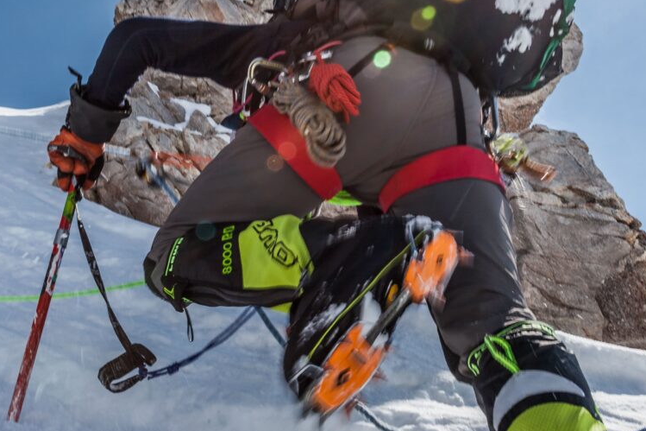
I'm curious how wide the mountaineering boot at pixel <342, 301> is. Measure in inches.
5.3 inches
What size is the mountaineering boot at pixel <342, 301> along its longest edge? Measure in inches.
11.4 inches
Would you mind estimating how wide the gray climbing pants is? Measure in inches.
18.8 inches
I'm trying to figure out if the gray climbing pants or the mountaineering boot at pixel <342, 301> is closer to the camera. Which?
the mountaineering boot
